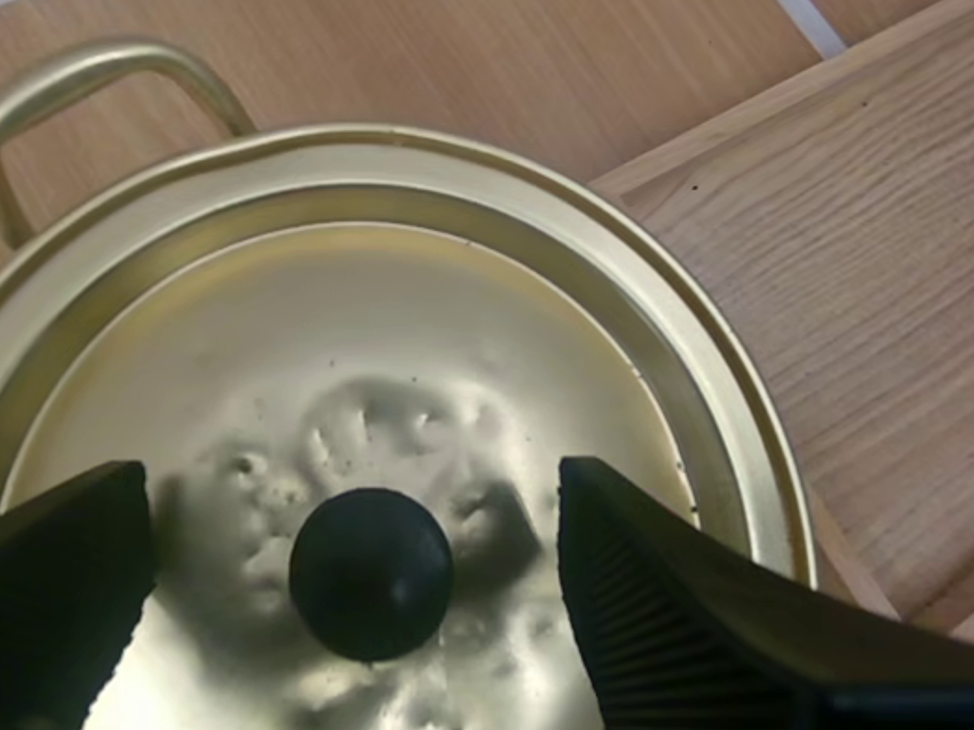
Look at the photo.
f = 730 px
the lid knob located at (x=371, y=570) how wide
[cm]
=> 2.5 centimetres or so.
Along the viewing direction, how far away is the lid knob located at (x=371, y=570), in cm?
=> 10.4 centimetres or so.
